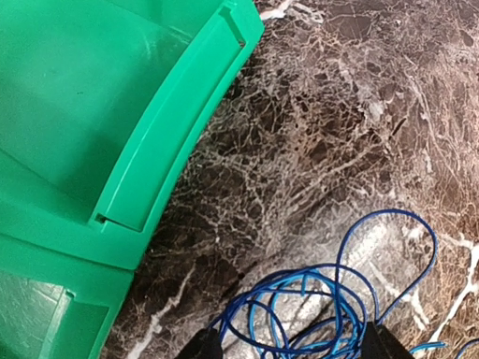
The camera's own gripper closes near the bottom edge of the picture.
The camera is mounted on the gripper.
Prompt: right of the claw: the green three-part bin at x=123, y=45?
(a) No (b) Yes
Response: (a) No

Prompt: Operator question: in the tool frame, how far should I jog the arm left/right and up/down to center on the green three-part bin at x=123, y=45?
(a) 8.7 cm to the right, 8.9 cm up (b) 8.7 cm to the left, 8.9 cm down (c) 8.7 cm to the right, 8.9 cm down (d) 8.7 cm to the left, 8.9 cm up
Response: (d) 8.7 cm to the left, 8.9 cm up

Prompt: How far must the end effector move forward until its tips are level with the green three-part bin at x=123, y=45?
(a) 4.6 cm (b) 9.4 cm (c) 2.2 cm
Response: (b) 9.4 cm

